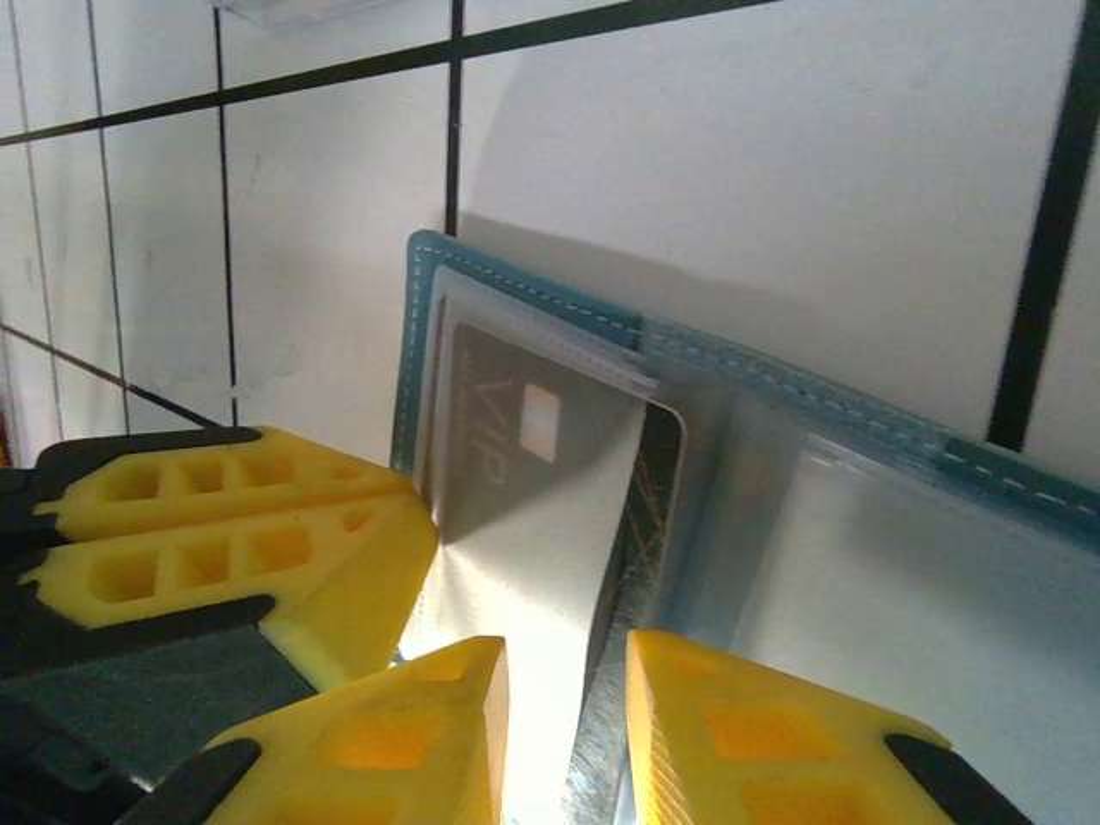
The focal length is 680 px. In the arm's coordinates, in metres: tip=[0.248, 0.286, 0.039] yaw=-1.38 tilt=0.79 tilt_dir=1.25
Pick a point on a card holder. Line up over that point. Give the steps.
Card holder: pixel (825, 404)
Going straight down, the gripper lands at: (648, 623)
Error right in the image ≈ 0.025 m
Error up in the image ≈ 0.036 m
Image right, in the arm's axes = (cos(yaw), sin(yaw)) = (cos(-1.38), sin(-1.38)) = (0.190, -0.982)
Image up, in the arm's axes = (-sin(yaw), cos(yaw)) = (0.982, 0.190)
Move = error right × image right + error up × image up = 0.025 × (0.190, -0.982) + 0.036 × (0.982, 0.190) = (0.040, -0.018) m
New position = tip + move = (0.248, 0.286) + (0.040, -0.018) = (0.288, 0.268) m
Distance to move = √(0.040² + (-0.018)²) = 0.044 m
Lined up before the move (within 0.02 m)? 0.044 ≥ 0.02, so no
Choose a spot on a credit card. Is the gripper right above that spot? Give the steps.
Credit card: pixel (645, 499)
Going straight down, the gripper lands at: (648, 623)
Error right in the image ≈ 0.000 m
Error up in the image ≈ 0.020 m
Image right, in the arm's axes = (cos(yaw), sin(yaw)) = (cos(-1.38), sin(-1.38)) = (0.190, -0.982)
Image up, in the arm's axes = (-sin(yaw), cos(yaw)) = (0.982, 0.190)
Move = error right × image right + error up × image up = 0.000 × (0.190, -0.982) + 0.020 × (0.982, 0.190) = (0.020, 0.004) m
New position = tip + move = (0.248, 0.286) + (0.020, 0.004) = (0.268, 0.290) m
Distance to move = √(0.020² + 0.004²) = 0.02040 m
Lined up (within 0.02 m)? 0.02040 ≥ 0.02, so no
